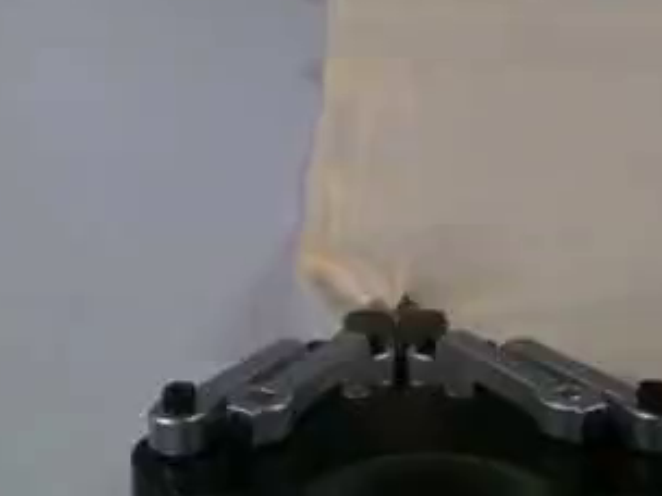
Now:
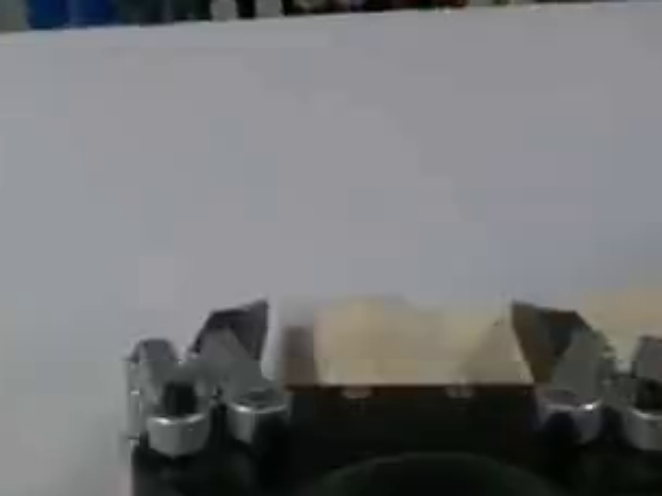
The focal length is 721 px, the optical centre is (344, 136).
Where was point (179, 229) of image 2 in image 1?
[276, 42]
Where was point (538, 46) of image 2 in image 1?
out of view
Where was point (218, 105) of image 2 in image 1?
out of view
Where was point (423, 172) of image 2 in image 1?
[424, 33]
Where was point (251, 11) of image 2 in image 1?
out of view
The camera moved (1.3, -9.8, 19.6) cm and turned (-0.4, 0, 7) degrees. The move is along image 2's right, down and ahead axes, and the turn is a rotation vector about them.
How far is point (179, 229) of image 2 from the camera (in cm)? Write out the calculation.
Match in image 1: (276, 42)
Lens distortion: small
With the camera's turn undone = (276, 42) rotated by (0.4, 0, -7) degrees = (265, 46)
Shift in y = 46 − 229 = -183 px
Pixels from centre = 46 − 136 = -90 px
Depth = (focal length × move down − pixels from centre × move ahead) / shift = (721 × (-9.8) − (-90) × 19.6) / (-183) = (-7065.8 − (-1764)) / (-183) = -5301.8 / (-183) = 29.0 cm
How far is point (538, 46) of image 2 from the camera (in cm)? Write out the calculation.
Match in image 1: out of view, so can't triangulate
Estimated depth ≈ 39.5 cm
